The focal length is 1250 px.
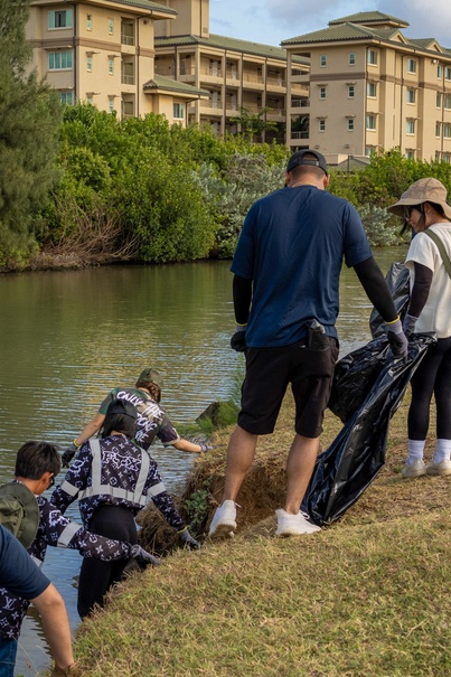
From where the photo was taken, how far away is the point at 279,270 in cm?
709

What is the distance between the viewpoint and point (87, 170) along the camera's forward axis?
52.0m

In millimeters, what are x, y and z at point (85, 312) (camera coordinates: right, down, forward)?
(-3421, -623, 30640)

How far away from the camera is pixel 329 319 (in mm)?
7175

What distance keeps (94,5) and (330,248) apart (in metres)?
66.0

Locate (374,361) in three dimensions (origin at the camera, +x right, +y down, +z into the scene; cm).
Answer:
(97, 16, 834)

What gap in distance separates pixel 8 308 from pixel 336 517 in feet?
81.9

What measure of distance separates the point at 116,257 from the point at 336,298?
4504cm

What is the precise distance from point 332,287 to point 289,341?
1.46 feet

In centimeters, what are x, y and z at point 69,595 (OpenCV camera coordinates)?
(-115, 191, 916)

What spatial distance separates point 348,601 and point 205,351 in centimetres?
1697

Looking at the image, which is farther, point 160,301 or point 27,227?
point 27,227

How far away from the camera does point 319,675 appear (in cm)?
497

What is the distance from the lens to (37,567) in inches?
180

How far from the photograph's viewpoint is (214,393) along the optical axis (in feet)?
58.8

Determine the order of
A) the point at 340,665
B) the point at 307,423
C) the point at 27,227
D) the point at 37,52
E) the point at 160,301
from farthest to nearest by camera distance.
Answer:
the point at 37,52 → the point at 27,227 → the point at 160,301 → the point at 307,423 → the point at 340,665

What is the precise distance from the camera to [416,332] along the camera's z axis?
843 cm

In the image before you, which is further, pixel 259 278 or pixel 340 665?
pixel 259 278

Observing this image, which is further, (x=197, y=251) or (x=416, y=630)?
(x=197, y=251)

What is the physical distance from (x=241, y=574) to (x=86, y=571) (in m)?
1.28

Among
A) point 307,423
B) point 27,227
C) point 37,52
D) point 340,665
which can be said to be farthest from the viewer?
point 37,52

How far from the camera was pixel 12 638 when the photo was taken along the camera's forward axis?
19.4 feet

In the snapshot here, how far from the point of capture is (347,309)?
1185 inches
